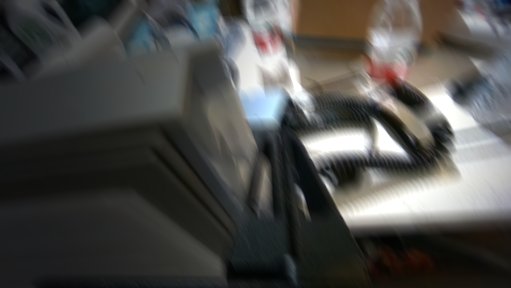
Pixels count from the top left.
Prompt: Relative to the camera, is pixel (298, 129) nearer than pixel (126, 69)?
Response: no

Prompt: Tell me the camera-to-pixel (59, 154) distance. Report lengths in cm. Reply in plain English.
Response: It's about 11.3 cm away.

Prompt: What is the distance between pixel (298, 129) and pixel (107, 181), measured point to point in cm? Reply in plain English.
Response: My estimate is 30.9 cm.

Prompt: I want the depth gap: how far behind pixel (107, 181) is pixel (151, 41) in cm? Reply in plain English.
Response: Looks like 52.4 cm.

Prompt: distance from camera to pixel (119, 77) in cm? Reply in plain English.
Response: 12.9 cm.

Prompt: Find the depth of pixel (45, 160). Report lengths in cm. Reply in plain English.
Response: Approximately 11.6 cm.

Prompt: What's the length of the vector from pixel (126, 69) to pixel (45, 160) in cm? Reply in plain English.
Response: 5.7 cm

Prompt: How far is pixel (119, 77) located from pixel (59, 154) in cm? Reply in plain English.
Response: Just about 4.6 cm.

